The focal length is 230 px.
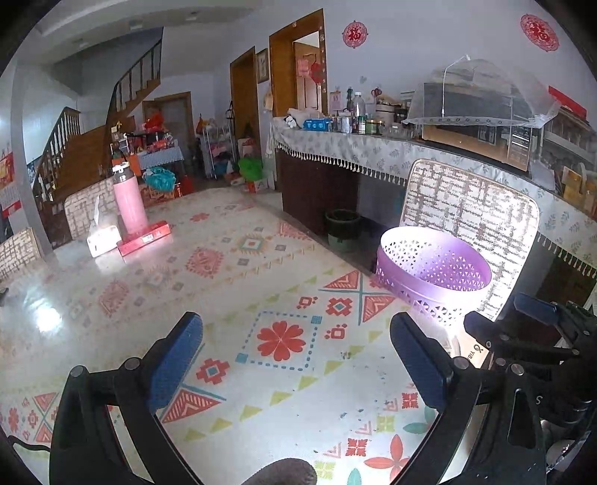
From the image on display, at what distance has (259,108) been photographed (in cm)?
266.8

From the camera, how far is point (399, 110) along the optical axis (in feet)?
3.736

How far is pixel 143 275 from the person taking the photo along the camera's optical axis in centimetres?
34.6

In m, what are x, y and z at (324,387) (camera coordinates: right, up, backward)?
(0.026, -0.133, -0.189)

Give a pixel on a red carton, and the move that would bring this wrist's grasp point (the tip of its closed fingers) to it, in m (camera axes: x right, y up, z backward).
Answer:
(143, 237), offset (-0.343, 0.060, -0.300)

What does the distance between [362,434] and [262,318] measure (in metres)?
0.177

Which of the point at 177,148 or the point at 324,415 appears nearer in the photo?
the point at 324,415

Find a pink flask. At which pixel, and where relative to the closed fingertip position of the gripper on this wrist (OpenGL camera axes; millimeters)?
(128, 201), offset (-410, 148, -311)

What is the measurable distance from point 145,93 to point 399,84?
479.2cm

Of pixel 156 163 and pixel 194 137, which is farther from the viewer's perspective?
pixel 194 137

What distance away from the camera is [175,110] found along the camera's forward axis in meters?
3.718

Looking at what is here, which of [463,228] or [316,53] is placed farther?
[316,53]

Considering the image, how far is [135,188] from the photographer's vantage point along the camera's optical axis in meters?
0.448

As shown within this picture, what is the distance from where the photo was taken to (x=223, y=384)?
7.58 inches

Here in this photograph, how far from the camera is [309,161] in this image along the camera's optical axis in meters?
1.509

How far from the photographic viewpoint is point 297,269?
34.9 cm

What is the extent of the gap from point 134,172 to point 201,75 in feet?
10.148

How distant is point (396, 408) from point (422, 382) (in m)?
0.140

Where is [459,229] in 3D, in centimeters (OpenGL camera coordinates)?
(44.0, 5.1, -51.0)

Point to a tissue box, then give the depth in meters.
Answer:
(102, 238), 0.402 meters
